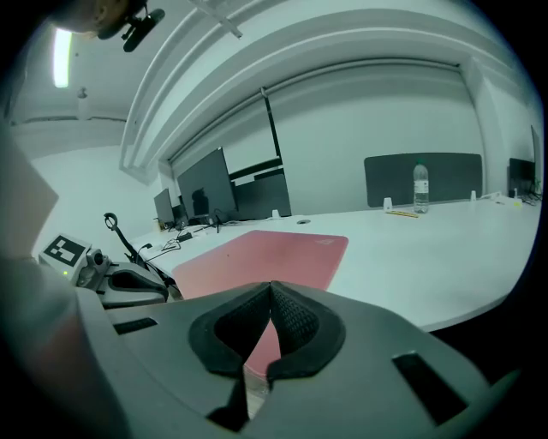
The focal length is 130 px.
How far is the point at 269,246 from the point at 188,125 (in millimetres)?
1458

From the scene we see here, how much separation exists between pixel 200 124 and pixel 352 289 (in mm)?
1652

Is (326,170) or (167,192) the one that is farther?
(167,192)

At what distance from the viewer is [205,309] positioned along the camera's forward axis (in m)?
0.055

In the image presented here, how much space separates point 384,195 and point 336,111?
627 millimetres

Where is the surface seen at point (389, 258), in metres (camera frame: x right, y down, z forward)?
(0.249, 0.090, 0.218)

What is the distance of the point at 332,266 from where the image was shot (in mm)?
251

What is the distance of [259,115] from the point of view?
0.894m

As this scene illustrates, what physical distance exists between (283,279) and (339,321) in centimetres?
21.7

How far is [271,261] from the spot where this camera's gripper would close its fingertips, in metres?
0.228

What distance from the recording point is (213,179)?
2.274 feet

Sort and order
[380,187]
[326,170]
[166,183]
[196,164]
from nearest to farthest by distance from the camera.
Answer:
1. [380,187]
2. [196,164]
3. [326,170]
4. [166,183]

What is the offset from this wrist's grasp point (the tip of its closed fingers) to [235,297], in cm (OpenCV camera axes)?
(-1.7, -0.2, -3.5)

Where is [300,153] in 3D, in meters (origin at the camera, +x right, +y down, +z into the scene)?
(0.188, -0.449, 0.862)

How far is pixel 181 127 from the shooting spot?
1.051 metres

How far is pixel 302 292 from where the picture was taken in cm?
8.0

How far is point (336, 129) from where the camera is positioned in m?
0.710

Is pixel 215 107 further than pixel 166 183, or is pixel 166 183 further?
pixel 166 183

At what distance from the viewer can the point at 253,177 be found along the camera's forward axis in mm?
1077

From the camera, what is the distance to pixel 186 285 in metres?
0.266

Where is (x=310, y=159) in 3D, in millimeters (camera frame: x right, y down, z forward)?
(255, -404, 843)

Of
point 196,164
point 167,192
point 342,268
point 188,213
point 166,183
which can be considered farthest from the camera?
point 166,183

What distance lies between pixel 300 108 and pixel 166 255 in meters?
1.215

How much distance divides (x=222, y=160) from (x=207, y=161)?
5.08 inches

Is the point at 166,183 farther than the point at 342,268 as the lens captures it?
Yes

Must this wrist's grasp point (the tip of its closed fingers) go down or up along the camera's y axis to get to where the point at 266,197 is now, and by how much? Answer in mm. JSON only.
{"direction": "up", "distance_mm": 167}

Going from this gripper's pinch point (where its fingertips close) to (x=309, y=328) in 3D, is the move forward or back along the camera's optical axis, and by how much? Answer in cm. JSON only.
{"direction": "back", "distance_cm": 5.1}
